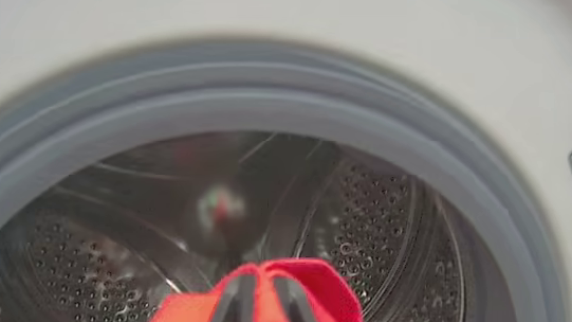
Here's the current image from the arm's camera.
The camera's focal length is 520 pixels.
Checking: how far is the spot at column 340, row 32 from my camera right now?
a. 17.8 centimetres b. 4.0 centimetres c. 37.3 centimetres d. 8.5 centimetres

a

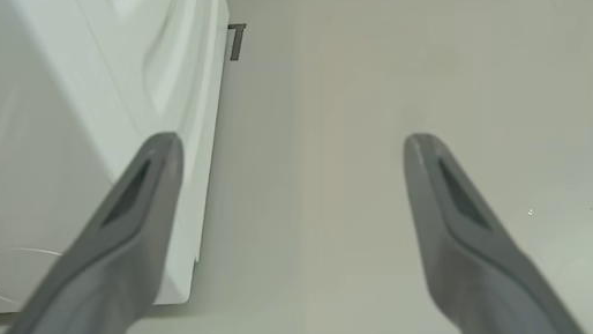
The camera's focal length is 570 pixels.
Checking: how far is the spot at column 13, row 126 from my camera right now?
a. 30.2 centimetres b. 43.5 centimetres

a

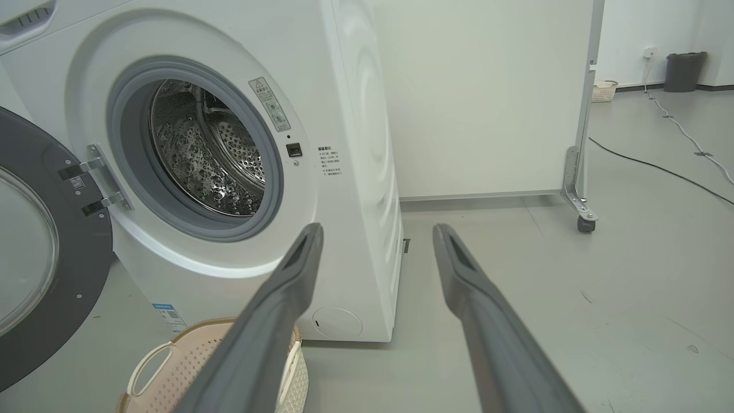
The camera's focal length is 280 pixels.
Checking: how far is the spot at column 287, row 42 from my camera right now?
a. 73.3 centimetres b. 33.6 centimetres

b

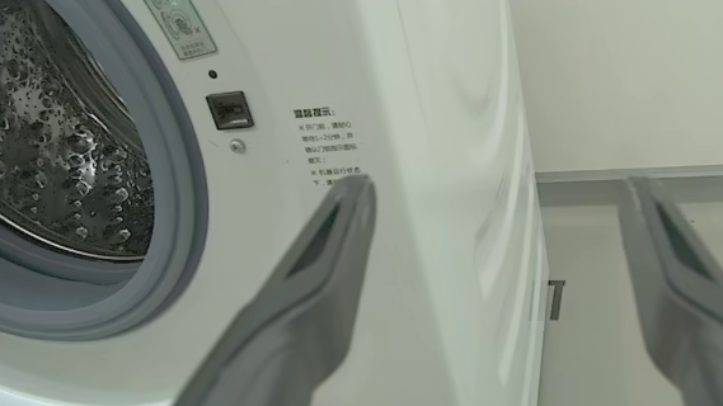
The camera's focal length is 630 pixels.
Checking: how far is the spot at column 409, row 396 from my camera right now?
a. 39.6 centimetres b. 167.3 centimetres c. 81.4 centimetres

a

